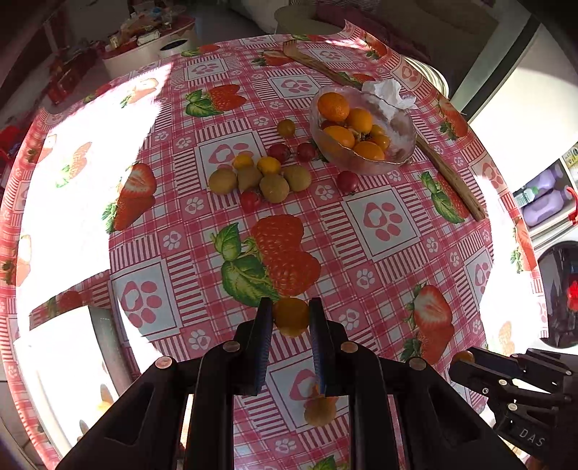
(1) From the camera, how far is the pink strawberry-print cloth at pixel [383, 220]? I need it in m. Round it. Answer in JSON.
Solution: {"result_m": 0.22}
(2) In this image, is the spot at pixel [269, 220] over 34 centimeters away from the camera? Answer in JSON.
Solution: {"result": false}
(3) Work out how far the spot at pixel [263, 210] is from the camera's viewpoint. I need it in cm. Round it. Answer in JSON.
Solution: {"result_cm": 21}
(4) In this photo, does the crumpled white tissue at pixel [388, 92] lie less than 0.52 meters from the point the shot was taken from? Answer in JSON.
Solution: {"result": true}
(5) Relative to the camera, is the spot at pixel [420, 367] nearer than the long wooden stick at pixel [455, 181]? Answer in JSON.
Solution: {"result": true}
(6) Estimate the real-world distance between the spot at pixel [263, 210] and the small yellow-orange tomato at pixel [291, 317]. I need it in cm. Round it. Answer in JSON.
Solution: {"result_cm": 12}
